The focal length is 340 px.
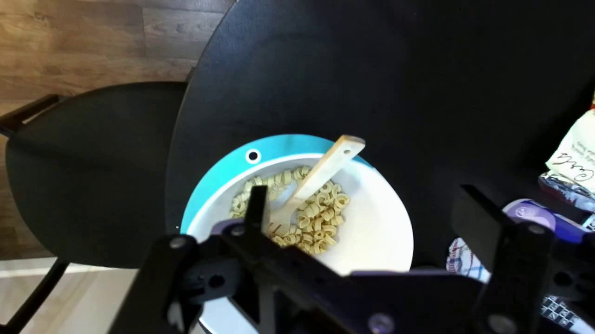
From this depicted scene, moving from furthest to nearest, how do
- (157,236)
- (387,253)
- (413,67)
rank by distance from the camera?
(157,236) > (413,67) > (387,253)

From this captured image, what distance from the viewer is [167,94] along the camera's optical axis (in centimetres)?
77.2

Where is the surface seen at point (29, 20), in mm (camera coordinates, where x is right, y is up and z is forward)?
(-896, 490, 1134)

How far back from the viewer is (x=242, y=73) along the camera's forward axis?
468 millimetres

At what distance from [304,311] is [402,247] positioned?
0.371 metres

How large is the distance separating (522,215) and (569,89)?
224mm

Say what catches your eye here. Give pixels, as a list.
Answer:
- wooden spoon [325,169]

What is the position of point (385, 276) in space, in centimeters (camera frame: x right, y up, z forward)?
(2.4, -3.1, 9.7)

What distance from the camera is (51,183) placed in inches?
31.17

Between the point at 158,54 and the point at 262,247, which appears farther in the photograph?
the point at 158,54

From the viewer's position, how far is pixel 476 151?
57.4 cm

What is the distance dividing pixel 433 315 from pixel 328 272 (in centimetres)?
2.7

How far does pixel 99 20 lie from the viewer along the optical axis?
1.172 metres

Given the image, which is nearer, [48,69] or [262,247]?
[262,247]

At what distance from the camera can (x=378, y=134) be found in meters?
0.529

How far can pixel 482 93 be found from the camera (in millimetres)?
535

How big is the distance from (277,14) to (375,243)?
0.343 meters

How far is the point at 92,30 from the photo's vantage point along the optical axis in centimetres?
117.8
